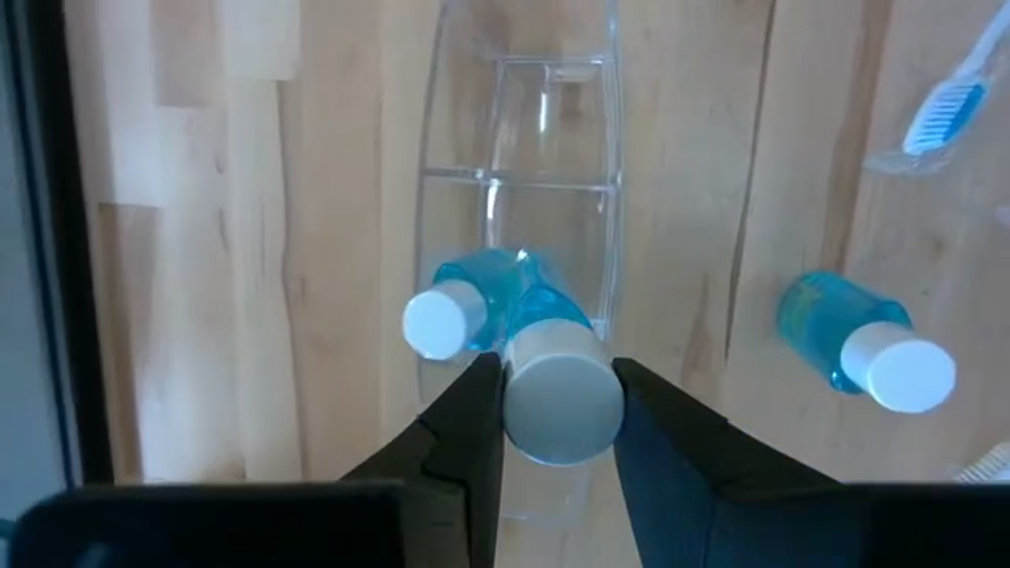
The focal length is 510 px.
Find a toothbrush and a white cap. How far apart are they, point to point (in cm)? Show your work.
Toothbrush: pixel (949, 109), depth ≈ 17.2 cm
White cap: pixel (895, 363), depth ≈ 14.5 cm
Difference in the image plane ≈ 9.1 cm
Depth difference = 17.2 - 14.5 = 2.7 cm
Distance = sqrt(difference in the image plane^2 + depth difference^2) = sqrt(9.1^2 + 2.7^2) = 9.5 cm
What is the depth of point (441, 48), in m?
0.196
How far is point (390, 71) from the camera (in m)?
0.203
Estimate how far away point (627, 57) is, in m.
0.185
